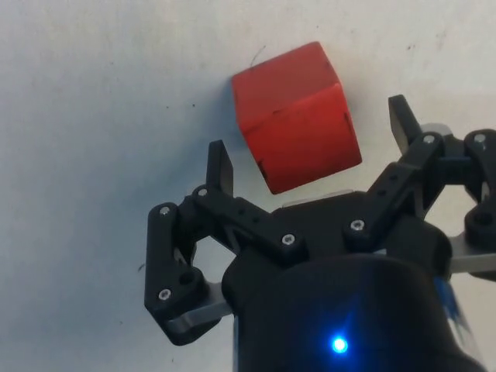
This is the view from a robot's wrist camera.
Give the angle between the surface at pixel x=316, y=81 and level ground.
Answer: 89°
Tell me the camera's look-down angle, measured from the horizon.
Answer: 51°
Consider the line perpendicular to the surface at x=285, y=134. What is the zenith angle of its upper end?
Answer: 2°
